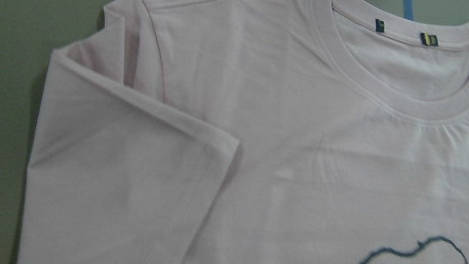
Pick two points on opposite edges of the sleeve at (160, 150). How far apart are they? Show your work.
Actual size ~ 11.2 cm
Edges: (37, 124), (229, 165)
Apparent size = sqrt((229 - 37)**2 + (165 - 124)**2) = 196 px
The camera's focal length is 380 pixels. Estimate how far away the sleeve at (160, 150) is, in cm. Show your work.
Depth = focal length * actual size / apparent size = 380 * 11.2 / 196 = 21.7 cm
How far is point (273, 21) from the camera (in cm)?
28.7
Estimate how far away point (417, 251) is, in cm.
27.3
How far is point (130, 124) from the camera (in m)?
0.229
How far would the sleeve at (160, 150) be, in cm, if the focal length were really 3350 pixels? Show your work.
Depth = focal length * actual size / apparent size = 3350 * 11.2 / 196 = 191.4 cm
